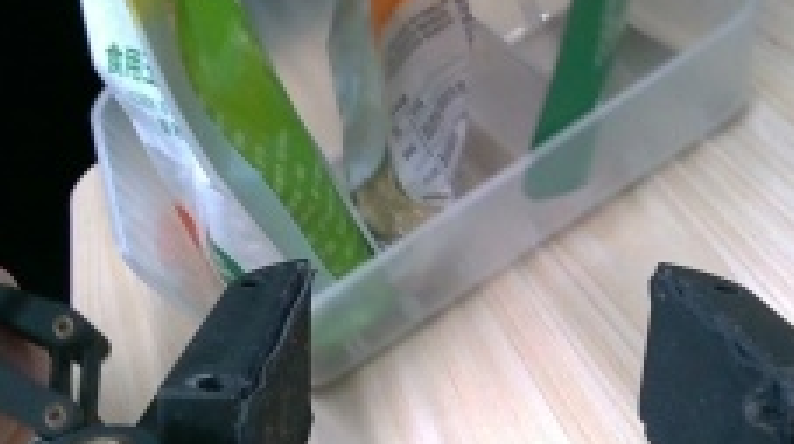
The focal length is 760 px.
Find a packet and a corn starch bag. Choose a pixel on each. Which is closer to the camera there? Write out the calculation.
Packet: pixel (403, 19), depth ~ 25.7 cm
Corn starch bag: pixel (187, 96), depth ~ 21.4 cm
Comparison: 21.4 < 25.7
Answer: corn starch bag
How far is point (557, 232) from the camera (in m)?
0.293
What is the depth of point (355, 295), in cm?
25.9
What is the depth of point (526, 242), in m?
0.287
